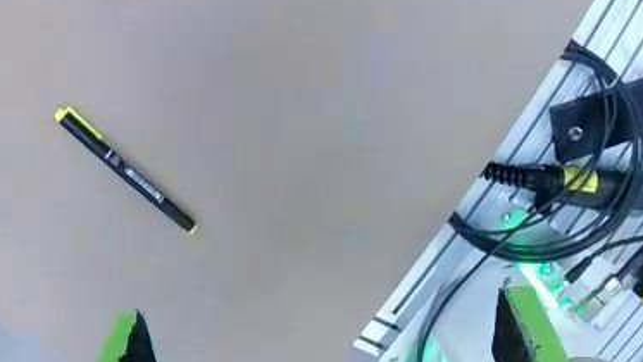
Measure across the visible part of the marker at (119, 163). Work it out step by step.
True span ≈ 13.5 cm
Opposite edges: (58, 109), (194, 229)
Apparent span = √((194 − 58)² + (229 − 109)²) = 181 px
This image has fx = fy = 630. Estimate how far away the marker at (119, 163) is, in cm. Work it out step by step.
Distance = focal length × true span ÷ apparent span = 630 × 13.5 ÷ 181 = 47.0 cm
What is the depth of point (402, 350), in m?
0.677
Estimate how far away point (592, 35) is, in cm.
57.8
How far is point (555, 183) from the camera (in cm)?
60.2
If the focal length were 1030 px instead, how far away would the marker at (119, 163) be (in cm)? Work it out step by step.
Distance = focal length × true span ÷ apparent span = 1030 × 13.5 ÷ 181 = 76.8 cm
